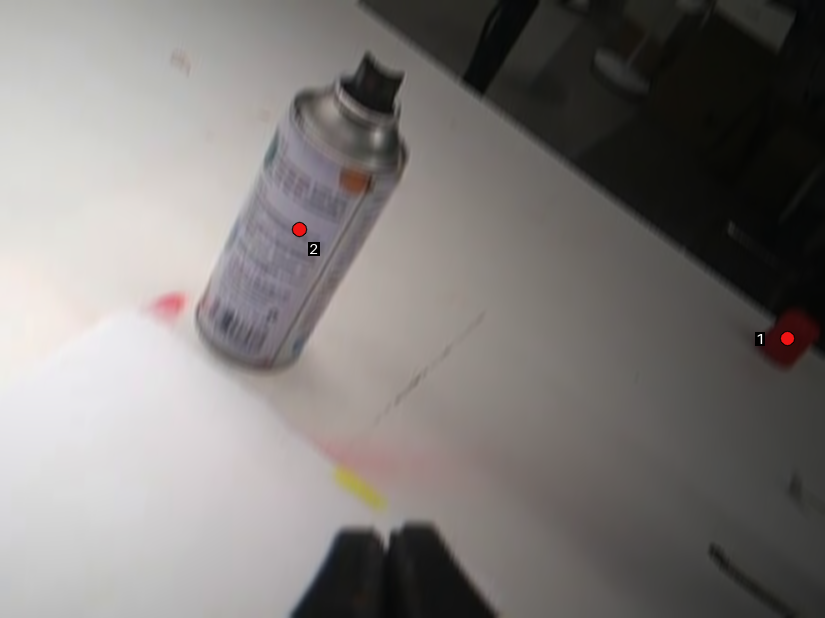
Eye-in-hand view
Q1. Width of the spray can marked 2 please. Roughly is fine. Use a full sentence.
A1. In reality, the spray can marked 2 is 2 inches wide.

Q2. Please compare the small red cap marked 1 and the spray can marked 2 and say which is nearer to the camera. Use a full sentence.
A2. Of the two, the small red cap marked 1 and the spray can marked 2, the one nearest the camera is the spray can.

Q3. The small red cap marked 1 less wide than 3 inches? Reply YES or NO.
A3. YES

